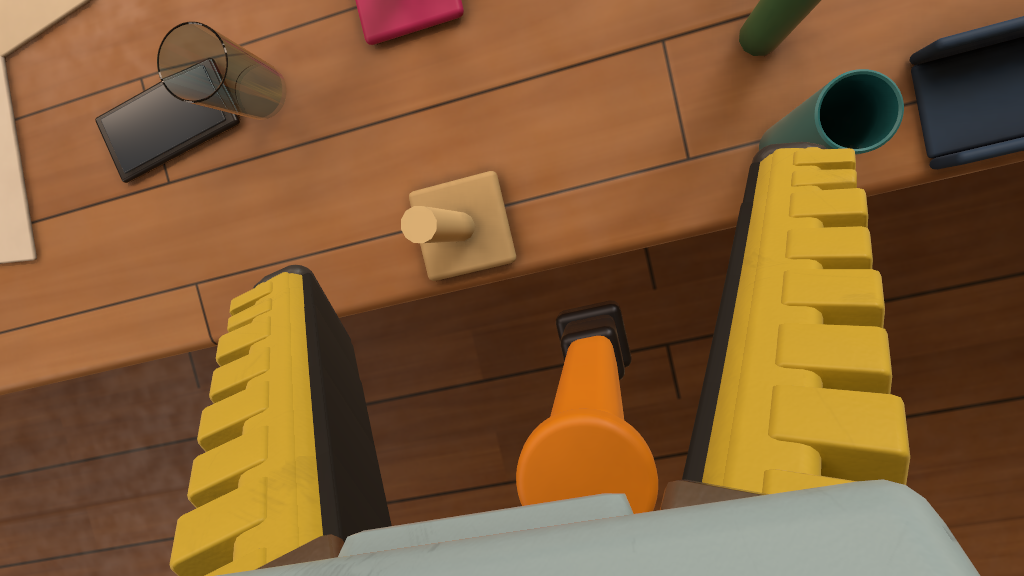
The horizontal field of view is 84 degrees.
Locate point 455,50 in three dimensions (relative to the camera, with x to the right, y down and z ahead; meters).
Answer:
(-0.054, -0.226, 0.541)

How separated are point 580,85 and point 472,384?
97.0 cm

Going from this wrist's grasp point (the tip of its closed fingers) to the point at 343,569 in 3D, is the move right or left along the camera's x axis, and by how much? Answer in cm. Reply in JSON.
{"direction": "left", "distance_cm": 2.0}

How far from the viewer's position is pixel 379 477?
4.36 inches

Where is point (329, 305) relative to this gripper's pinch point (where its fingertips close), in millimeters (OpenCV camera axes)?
(-51, 11, 5)

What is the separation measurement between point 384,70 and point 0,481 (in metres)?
1.880

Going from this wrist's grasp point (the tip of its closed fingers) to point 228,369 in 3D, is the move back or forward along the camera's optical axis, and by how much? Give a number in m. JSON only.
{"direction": "back", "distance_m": 0.032}

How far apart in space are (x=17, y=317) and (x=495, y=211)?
566 millimetres

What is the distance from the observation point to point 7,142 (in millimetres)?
619

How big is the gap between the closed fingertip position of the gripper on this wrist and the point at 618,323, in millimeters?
376

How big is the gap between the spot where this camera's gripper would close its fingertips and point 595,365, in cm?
21.3

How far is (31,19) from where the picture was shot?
60.1 cm

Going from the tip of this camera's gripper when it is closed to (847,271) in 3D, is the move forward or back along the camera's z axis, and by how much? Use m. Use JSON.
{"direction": "back", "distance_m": 0.059}

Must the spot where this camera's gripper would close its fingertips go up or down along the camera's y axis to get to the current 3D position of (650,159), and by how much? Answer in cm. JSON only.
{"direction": "up", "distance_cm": 11.2}

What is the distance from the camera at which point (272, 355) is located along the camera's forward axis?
4.29 inches

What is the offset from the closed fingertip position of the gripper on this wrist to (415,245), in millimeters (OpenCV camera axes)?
(-100, -35, 425)

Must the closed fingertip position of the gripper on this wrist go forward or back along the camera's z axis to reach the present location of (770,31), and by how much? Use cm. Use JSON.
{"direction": "forward", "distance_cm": 30.4}

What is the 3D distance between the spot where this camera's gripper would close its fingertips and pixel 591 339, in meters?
0.295

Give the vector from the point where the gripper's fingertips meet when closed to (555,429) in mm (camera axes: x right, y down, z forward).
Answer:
(13, 62, 81)

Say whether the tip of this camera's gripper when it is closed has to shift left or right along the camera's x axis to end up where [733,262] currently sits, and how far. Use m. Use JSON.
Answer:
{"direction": "right", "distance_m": 0.033}
